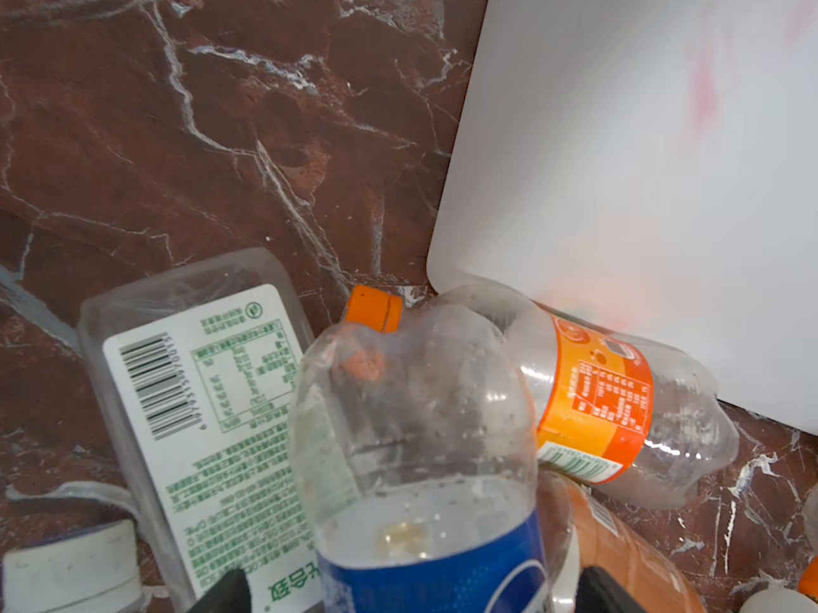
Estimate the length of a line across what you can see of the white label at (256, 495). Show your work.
Physical size ≈ 9.2 cm
Opposite edges: (186, 311), (301, 612)
Size in pixels = sqrt((301 - 186)^2 + (612 - 311)^2) = 322 px
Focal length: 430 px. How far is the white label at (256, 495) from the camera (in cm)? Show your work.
Distance from the camera = focal length * physical size / size in pixels = 430 * 9.2 / 322 = 12.3 cm
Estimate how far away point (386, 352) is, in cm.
9.7
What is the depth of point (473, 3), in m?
0.24
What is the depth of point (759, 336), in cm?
14.9
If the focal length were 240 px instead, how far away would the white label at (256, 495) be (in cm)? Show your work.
Distance from the camera = focal length * physical size / size in pixels = 240 * 9.2 / 322 = 6.9 cm
